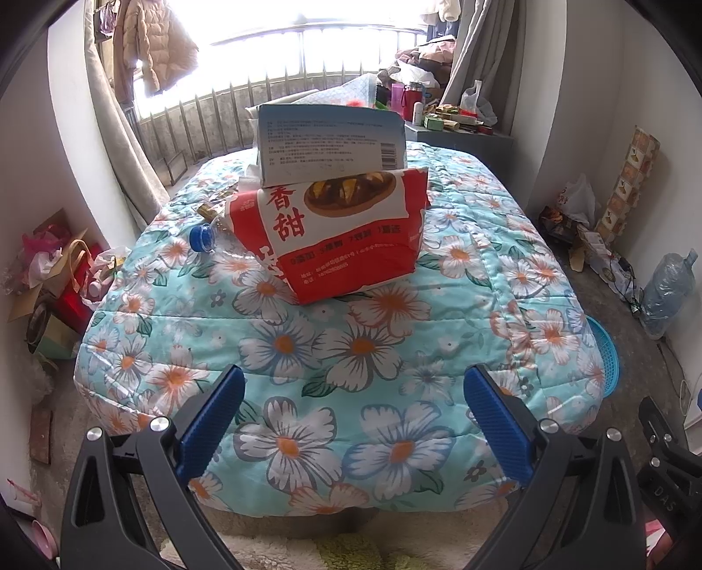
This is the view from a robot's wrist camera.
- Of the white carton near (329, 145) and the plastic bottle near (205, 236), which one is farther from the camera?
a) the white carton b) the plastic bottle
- b
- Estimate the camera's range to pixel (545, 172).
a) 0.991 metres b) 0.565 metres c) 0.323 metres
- a
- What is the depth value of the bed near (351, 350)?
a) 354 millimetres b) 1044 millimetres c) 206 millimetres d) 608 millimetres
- c
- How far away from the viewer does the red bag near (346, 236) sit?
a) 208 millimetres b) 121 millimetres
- a
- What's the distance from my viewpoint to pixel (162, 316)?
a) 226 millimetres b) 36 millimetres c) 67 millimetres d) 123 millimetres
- a
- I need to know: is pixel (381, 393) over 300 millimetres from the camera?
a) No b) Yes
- a
